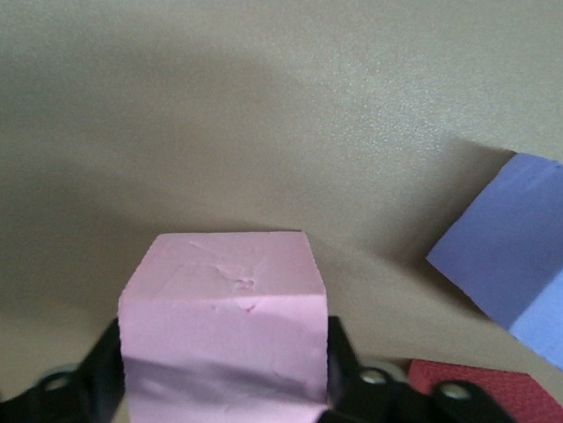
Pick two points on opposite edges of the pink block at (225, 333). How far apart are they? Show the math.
True size ≈ 6.1 cm
Edges: (121, 333), (326, 333)
Size in pixels = 326 − 121 = 205 px
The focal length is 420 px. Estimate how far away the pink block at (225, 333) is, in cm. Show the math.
Depth = focal length × true size ÷ size in pixels = 420 × 6.1 ÷ 205 = 12.5 cm
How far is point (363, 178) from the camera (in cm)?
17.5
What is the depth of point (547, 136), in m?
0.17
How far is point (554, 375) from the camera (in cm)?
19.8
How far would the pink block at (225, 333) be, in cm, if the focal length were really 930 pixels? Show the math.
Depth = focal length × true size ÷ size in pixels = 930 × 6.1 ÷ 205 = 27.7 cm
